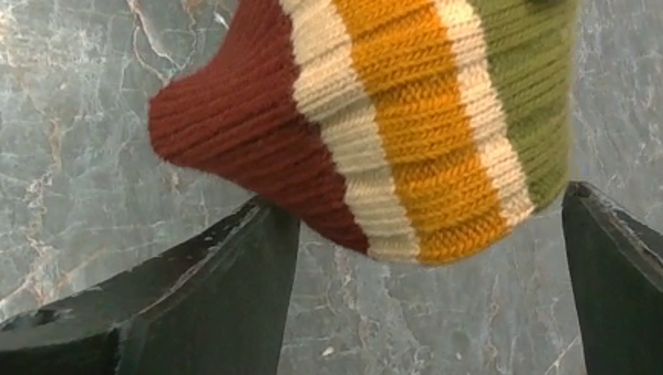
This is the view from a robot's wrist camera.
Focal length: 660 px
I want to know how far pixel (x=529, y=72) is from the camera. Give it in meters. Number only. 0.103
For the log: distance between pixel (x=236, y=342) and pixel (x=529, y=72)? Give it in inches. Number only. 2.4
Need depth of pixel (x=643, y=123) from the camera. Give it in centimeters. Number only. 43.1
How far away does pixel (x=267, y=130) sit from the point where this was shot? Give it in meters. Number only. 0.111
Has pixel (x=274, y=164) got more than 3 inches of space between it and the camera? yes
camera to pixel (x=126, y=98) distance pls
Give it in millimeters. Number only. 307
